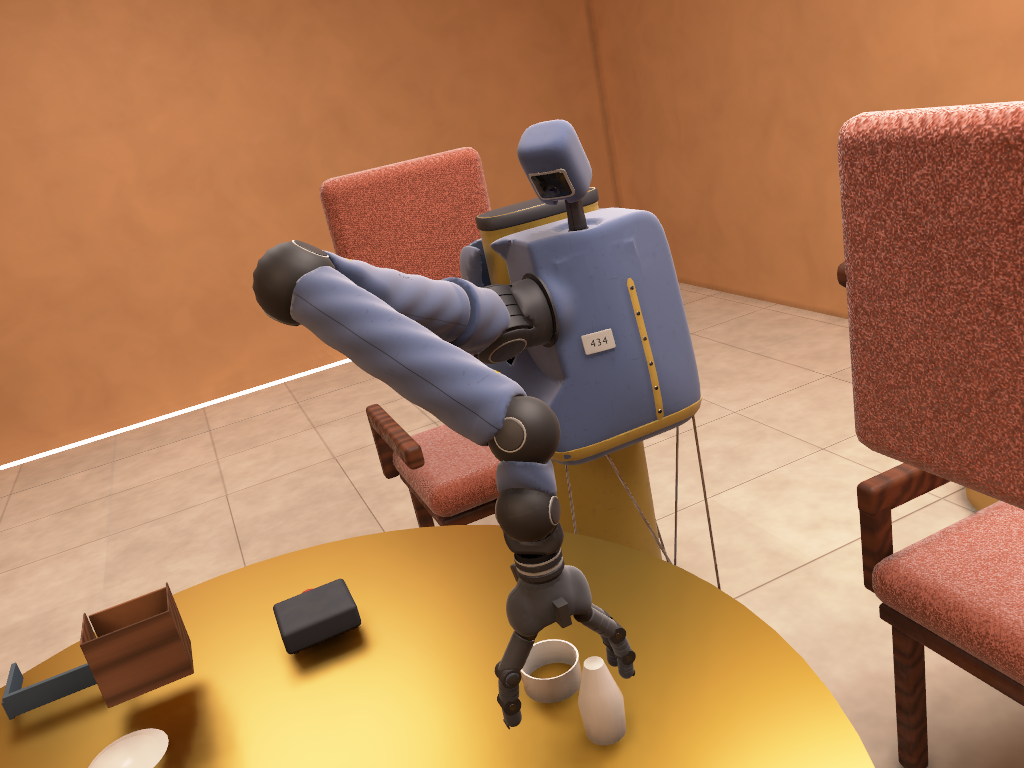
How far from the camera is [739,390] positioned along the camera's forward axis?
3.99 metres

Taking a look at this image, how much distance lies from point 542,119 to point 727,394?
3012 mm

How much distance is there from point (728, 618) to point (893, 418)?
495 millimetres

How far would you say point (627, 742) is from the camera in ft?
3.49

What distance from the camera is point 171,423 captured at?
530.3 cm

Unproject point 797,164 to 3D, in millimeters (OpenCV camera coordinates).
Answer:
(1591, -1223, 4608)

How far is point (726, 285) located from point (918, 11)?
2.17 m

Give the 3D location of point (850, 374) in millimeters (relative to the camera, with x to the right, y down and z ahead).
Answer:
(1601, -45, 3911)

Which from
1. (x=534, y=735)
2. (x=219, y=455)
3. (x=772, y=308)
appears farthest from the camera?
(x=772, y=308)

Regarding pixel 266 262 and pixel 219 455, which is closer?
pixel 266 262

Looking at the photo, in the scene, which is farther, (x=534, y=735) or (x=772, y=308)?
(x=772, y=308)

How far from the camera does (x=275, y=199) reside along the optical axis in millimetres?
5467

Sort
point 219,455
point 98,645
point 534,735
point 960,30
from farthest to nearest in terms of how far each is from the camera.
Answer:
point 219,455 → point 960,30 → point 98,645 → point 534,735

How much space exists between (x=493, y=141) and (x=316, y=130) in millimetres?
1266

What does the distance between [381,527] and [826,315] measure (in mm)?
2880

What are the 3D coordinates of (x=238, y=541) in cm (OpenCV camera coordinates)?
(-117.2, 67.5, 354.4)

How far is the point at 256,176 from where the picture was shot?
17.673ft

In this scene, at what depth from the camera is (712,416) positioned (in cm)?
377.7

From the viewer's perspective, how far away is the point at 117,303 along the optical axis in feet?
17.17

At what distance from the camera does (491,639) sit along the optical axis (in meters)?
1.32

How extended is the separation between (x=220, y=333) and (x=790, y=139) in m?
3.76

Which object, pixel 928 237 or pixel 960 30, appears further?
pixel 960 30

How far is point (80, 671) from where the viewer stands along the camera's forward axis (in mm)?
1378
